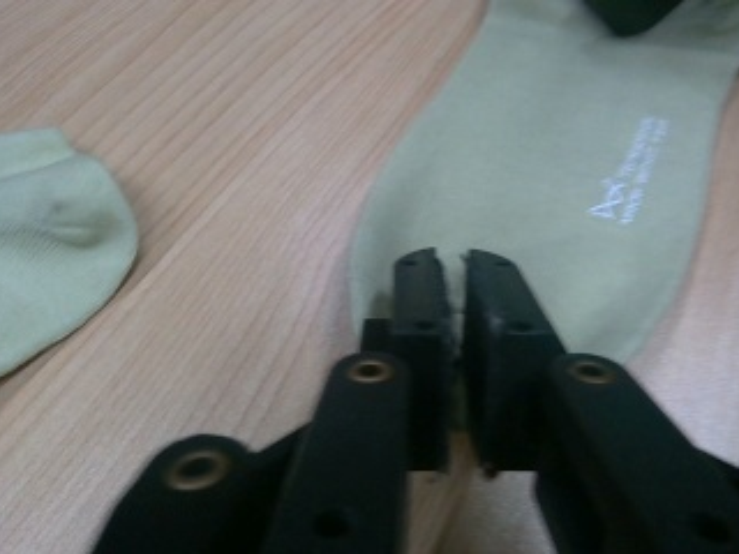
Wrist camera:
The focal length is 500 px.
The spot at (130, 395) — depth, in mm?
The spot at (130, 395) has a depth from the camera of 113mm.

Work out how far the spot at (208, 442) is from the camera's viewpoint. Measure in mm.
From the lens, the spot at (208, 442) is about 63mm away.

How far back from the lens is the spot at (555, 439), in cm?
From the lens, the spot at (555, 439) is about 6.6cm away.

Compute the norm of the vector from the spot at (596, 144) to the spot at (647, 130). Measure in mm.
In the real scene, the spot at (596, 144) and the spot at (647, 130) are separated by 18mm, point to point.

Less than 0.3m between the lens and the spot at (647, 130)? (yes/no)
yes

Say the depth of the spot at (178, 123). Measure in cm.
The z-distance from the camera to the spot at (178, 123) is 15.7cm.

